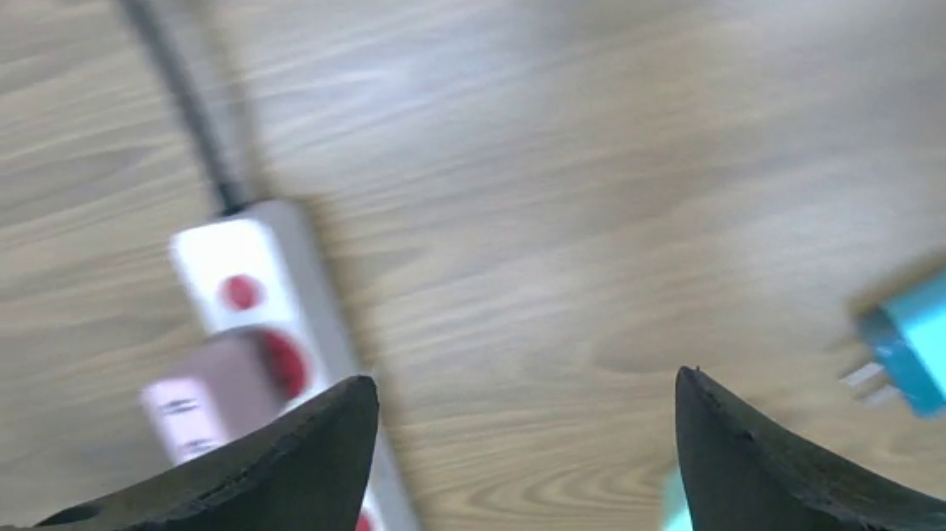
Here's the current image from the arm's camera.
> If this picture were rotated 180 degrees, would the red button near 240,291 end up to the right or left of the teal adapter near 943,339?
right
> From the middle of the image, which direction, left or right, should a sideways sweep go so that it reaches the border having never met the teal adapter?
left
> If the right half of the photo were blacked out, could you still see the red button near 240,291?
yes
